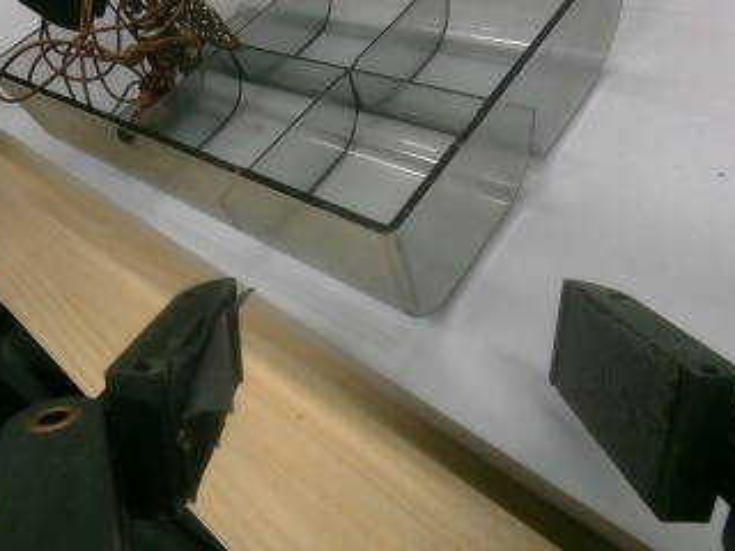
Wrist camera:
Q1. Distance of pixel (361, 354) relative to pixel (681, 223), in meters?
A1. 0.090

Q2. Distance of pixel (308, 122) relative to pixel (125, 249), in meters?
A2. 0.096

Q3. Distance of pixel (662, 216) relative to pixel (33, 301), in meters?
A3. 0.221

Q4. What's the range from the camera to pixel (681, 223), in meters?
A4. 0.132

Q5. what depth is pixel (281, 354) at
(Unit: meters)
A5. 0.148

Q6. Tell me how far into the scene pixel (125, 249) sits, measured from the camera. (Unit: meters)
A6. 0.197

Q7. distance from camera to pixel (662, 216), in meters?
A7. 0.134

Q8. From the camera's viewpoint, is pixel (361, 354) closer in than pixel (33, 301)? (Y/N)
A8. Y

